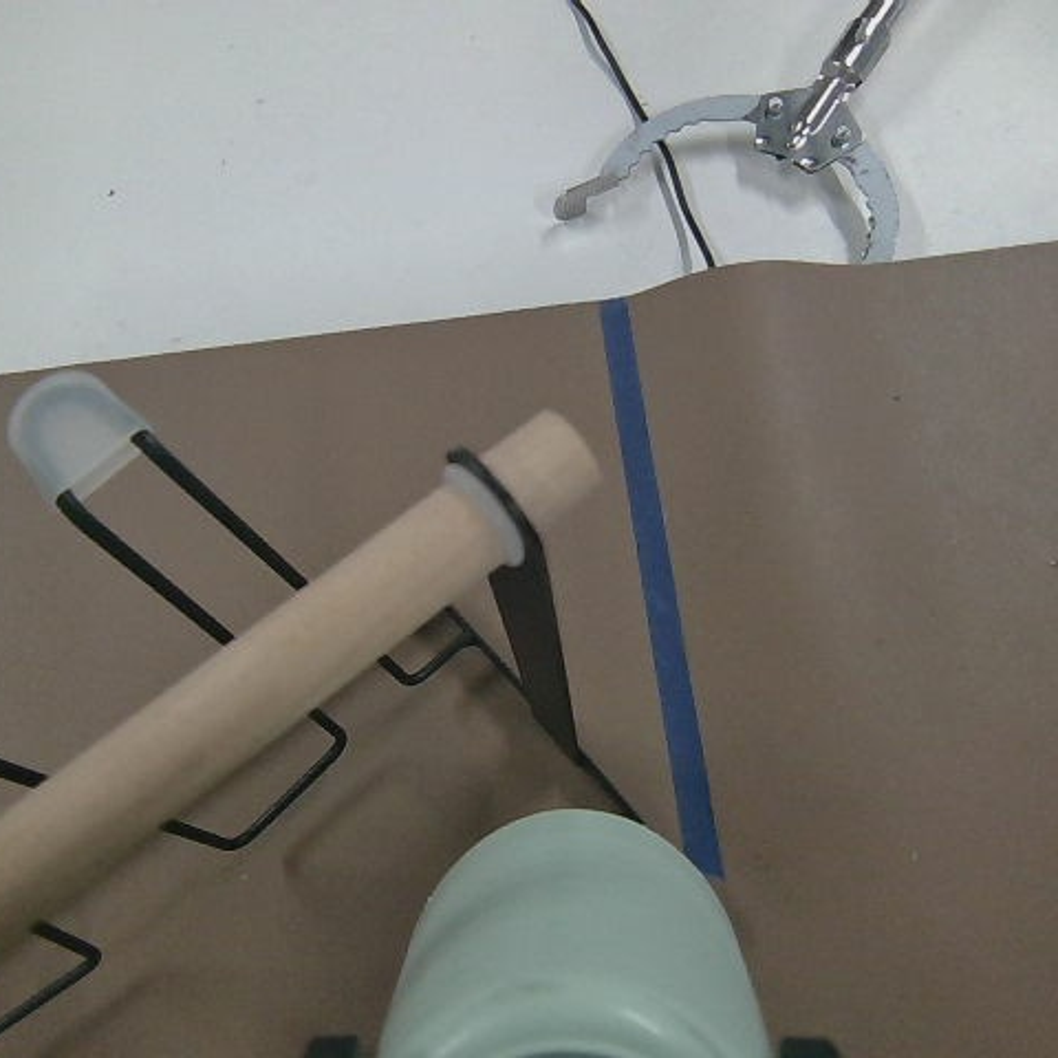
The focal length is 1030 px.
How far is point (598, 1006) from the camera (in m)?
0.143
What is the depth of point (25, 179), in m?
0.552
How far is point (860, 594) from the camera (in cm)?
31.7
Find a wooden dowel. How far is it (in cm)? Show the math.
Position in the image: (190, 726)
Opposite edges: (109, 733), (173, 817)
Size in pixels = √((173 − 109)² + (817 − 733)²) = 106 px
Real size ≈ 1.3 cm
Distance = focal length × real size / size in pixels = 1030 × 1.3 / 106 = 12.6 cm
